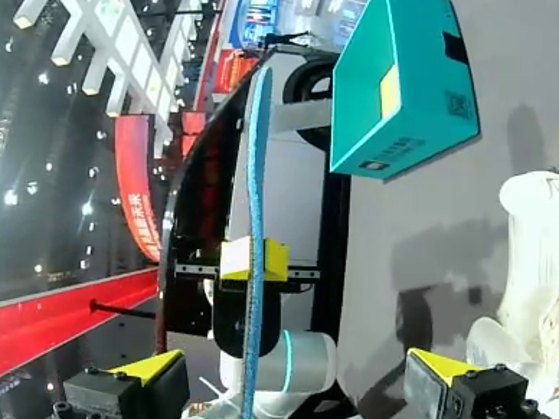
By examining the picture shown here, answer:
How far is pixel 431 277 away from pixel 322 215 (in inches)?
90.25

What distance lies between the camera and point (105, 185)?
6.30 meters

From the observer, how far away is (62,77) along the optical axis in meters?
4.51

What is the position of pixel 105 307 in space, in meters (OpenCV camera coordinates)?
(-3.922, 2.055, 5.801)

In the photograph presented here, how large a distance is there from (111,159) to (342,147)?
710.9 cm

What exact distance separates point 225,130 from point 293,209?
3.143 feet

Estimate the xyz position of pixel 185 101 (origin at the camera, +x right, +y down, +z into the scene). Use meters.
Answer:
(-2.284, -2.658, 6.884)

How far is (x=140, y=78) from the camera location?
659.1cm

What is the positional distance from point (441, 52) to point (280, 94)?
100.37 inches

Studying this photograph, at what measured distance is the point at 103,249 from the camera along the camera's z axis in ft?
20.71

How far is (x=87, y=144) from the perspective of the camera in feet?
18.25

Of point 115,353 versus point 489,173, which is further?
point 115,353

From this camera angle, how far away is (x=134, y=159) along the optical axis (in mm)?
6212

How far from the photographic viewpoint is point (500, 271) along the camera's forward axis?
312 mm

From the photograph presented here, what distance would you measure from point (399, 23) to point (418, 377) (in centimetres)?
47.6

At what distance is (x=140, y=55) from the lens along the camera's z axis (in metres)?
6.47

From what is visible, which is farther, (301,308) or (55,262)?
(55,262)

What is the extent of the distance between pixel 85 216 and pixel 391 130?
6831 millimetres

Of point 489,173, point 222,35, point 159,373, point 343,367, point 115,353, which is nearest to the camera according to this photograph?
point 159,373

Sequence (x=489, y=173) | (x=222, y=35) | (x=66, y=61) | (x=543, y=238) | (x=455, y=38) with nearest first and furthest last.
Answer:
1. (x=543, y=238)
2. (x=489, y=173)
3. (x=455, y=38)
4. (x=66, y=61)
5. (x=222, y=35)

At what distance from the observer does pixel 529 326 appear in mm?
164

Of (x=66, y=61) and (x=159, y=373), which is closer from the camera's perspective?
(x=159, y=373)

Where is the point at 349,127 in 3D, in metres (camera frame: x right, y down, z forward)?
(0.172, -0.210, 0.739)
